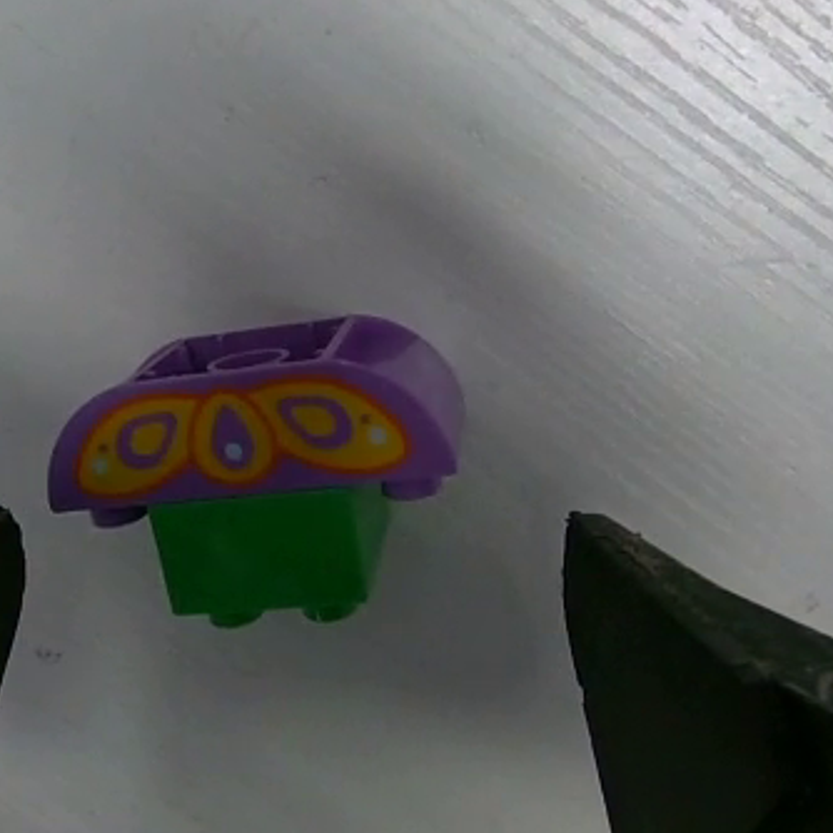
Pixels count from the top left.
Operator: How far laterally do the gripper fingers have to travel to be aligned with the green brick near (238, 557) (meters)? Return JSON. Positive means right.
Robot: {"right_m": -0.008}
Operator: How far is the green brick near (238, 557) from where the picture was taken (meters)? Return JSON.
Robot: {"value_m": 0.151}
